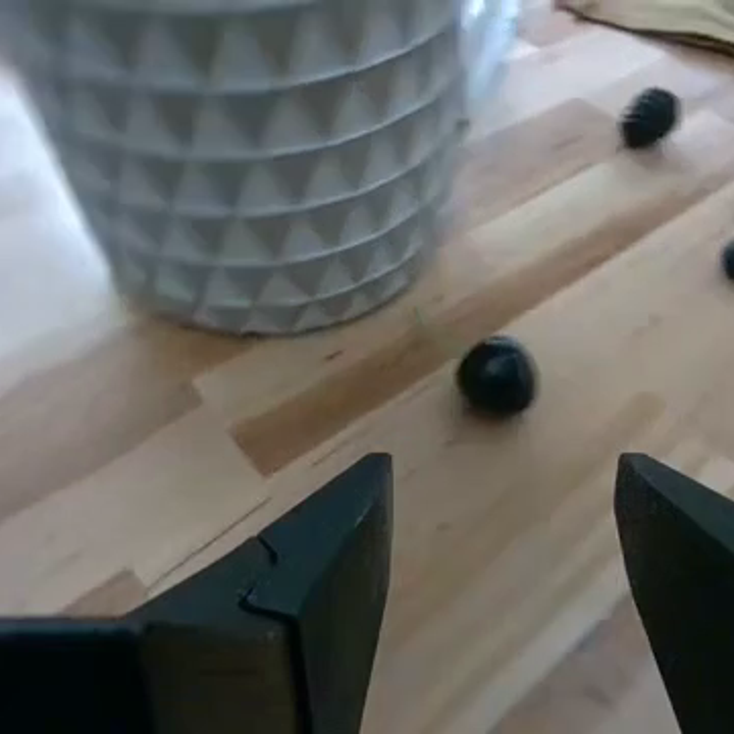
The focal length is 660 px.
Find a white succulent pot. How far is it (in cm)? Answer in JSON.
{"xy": [251, 119], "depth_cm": 15.4}
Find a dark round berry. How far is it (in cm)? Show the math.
Pixel: (496, 370)
Opposite edges: (470, 350), (527, 406)
Apparent size = √((527 − 470)² + (406 − 350)²) = 80 px
Actual size ≈ 2.4 cm
Depth = focal length × actual size ÷ apparent size = 660 × 2.4 ÷ 80 = 19.8 cm
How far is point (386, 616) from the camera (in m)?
0.168
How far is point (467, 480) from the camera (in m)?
0.193
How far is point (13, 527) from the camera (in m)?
0.173
